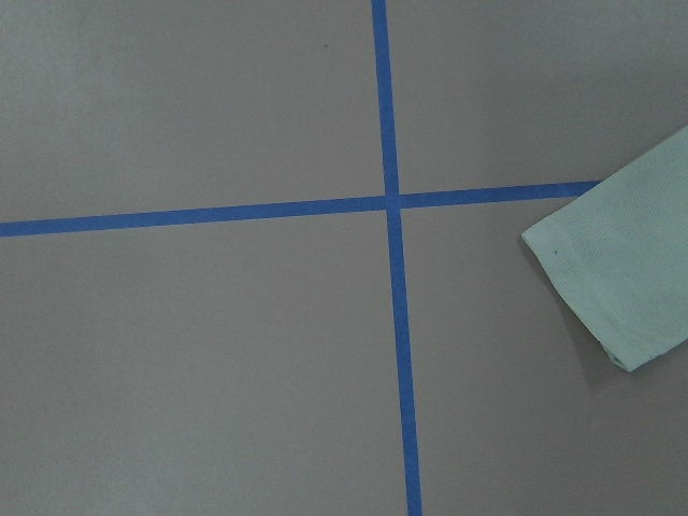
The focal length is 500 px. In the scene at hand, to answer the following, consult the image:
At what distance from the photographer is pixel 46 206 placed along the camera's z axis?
0.352 m

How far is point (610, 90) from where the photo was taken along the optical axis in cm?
34.7

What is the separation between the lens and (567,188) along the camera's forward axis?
34.7 cm

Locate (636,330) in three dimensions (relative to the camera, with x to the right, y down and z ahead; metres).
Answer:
(0.198, 0.047, 0.338)

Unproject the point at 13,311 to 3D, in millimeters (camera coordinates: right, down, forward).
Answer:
(-233, 35, 351)

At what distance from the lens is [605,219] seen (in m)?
0.344

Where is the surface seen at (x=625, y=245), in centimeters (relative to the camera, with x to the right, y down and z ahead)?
(19.3, -1.1, 34.4)

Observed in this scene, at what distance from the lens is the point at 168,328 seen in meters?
0.350

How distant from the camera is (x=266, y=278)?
0.349 m

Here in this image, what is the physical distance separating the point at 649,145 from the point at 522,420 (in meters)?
0.210

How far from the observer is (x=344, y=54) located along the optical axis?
35.0cm

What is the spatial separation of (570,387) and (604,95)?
204 millimetres

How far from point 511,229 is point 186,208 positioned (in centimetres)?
22.7

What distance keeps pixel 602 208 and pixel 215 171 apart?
10.59 inches

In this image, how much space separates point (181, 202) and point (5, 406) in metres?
0.190

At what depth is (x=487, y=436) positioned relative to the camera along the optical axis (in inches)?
13.58

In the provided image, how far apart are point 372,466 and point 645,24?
1.188 ft

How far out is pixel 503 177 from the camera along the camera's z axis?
1.140 ft
